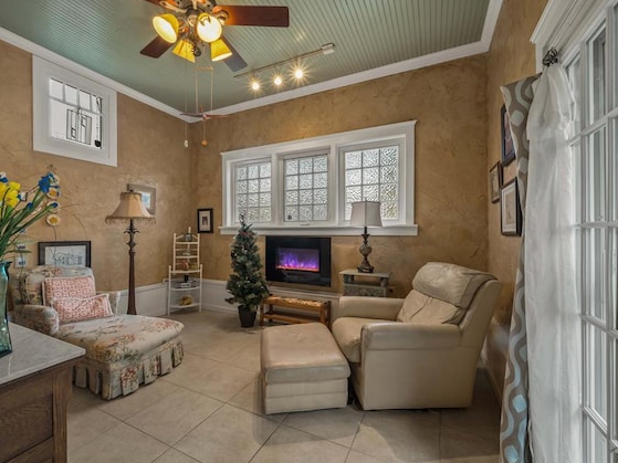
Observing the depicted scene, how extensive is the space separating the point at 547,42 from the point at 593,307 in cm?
128

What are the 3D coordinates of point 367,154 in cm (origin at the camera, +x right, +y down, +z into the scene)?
(74, -99, 352)

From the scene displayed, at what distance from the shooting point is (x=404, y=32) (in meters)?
2.70

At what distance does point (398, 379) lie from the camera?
1.91 metres

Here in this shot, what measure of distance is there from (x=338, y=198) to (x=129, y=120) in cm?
307

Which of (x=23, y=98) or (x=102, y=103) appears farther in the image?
(x=102, y=103)

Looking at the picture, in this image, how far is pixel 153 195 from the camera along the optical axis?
399 centimetres

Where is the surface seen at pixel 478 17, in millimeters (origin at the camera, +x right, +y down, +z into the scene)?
(1516, -1930, 2525)

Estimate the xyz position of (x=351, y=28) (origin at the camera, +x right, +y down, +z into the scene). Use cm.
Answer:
(39, -193, 262)

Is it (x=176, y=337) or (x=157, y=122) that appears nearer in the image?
(x=176, y=337)

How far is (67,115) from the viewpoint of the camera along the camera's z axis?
3.16 m

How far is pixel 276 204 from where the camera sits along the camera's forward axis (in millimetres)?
4003

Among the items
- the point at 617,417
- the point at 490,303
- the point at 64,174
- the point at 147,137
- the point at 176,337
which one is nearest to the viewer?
the point at 617,417

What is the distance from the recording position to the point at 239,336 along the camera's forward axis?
3308mm

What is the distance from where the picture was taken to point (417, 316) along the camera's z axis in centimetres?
233

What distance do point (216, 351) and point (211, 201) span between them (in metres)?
2.50

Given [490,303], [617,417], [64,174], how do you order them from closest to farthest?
[617,417], [490,303], [64,174]

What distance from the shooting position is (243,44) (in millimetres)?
2800

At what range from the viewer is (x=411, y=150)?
10.5 ft

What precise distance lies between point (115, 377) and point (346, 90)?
382 cm

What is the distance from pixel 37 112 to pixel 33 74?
1.25ft

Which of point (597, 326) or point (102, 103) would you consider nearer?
point (597, 326)

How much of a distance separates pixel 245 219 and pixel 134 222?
61.4 inches
